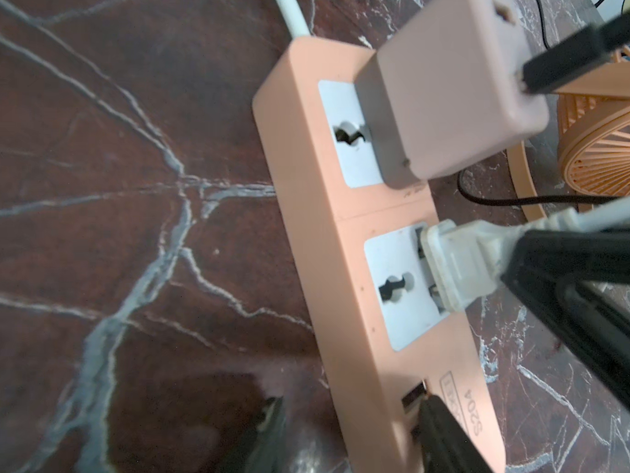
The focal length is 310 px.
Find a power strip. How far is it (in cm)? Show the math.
Pixel: (398, 350)
Edge pixels: (308, 37), (416, 416)
Size in pixels = sqrt((416 - 308)^2 + (416 - 37)^2) = 394 px
Physical size: about 11.6 cm
Distance from the camera = focal length * physical size / size in pixels = 310 * 11.6 / 394 = 9.1 cm
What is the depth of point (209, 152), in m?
0.103
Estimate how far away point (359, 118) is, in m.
0.103
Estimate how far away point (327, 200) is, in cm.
9.3
